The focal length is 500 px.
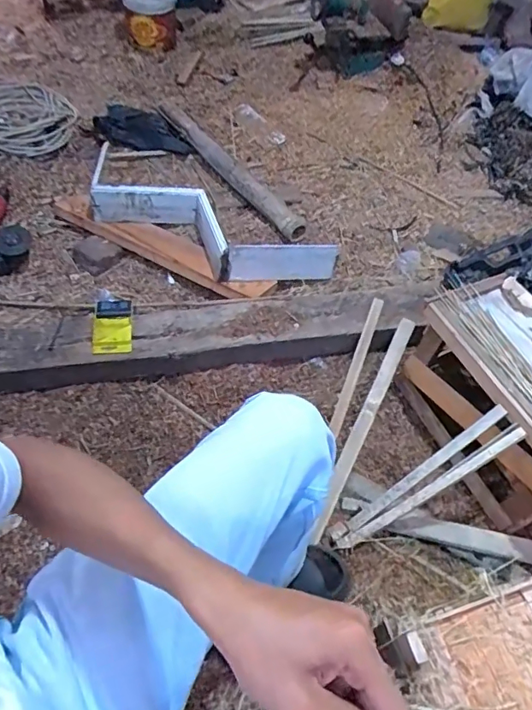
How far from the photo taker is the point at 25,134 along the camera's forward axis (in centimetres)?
144.7

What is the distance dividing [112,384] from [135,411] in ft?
0.247

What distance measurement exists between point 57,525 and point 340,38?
5.139ft

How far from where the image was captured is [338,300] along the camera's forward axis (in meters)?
1.087

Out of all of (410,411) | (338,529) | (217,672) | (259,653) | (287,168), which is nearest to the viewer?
(259,653)

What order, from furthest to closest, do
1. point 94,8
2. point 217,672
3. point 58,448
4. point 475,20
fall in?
point 94,8 → point 475,20 → point 217,672 → point 58,448

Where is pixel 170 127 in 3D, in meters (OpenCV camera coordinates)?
(-0.285, -0.679, 1.509)

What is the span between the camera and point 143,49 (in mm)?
1900

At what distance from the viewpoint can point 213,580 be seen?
301mm

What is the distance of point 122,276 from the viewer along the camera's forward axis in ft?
3.840

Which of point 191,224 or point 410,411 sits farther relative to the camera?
point 191,224

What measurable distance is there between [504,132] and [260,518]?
4.548 ft

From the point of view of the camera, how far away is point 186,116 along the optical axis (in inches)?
60.42

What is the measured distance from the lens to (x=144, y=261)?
1.207 metres

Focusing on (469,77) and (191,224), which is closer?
(191,224)

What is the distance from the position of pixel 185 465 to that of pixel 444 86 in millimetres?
1420

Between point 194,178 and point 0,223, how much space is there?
506 millimetres

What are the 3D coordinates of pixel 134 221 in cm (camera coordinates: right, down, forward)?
(-32.9, -33.3, 126.4)

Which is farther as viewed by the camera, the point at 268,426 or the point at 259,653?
the point at 268,426

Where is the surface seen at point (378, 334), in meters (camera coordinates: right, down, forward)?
(0.238, -0.044, 1.069)

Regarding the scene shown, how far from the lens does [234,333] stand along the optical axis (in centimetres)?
101.6

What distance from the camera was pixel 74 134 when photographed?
4.845 ft

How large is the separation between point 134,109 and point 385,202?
2.764 feet
